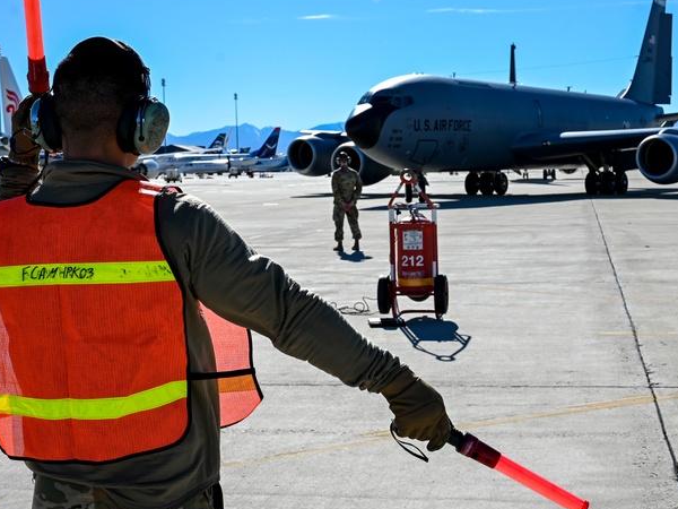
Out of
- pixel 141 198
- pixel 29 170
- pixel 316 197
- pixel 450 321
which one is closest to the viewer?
pixel 141 198

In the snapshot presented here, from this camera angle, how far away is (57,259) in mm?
2348

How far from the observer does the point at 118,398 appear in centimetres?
236

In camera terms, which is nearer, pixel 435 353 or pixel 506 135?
pixel 435 353

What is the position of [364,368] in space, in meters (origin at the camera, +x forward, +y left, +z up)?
(2.38, -0.07, -0.29)

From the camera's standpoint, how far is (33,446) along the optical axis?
2.45 metres

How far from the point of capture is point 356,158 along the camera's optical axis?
33.3 m

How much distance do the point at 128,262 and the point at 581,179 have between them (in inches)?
2232

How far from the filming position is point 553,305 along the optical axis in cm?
954

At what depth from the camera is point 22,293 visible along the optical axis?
2.39 meters

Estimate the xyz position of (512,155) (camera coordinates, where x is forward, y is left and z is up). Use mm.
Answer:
(31217, -5867, 3347)

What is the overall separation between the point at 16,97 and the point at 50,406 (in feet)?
164

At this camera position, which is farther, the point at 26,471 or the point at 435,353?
the point at 435,353

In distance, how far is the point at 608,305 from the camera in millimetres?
9389

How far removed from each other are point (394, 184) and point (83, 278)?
50742 mm

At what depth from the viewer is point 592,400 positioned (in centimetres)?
596

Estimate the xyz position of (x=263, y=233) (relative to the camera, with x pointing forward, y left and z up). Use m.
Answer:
(19.53, 1.53, 0.43)

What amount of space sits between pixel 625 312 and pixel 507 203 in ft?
64.0

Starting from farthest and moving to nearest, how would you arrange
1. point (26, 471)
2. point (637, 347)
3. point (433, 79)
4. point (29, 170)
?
point (433, 79) > point (637, 347) > point (26, 471) > point (29, 170)

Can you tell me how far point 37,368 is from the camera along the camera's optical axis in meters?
2.42

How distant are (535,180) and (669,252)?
41.5 m

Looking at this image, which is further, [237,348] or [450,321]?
[450,321]

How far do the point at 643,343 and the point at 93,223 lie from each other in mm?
6132
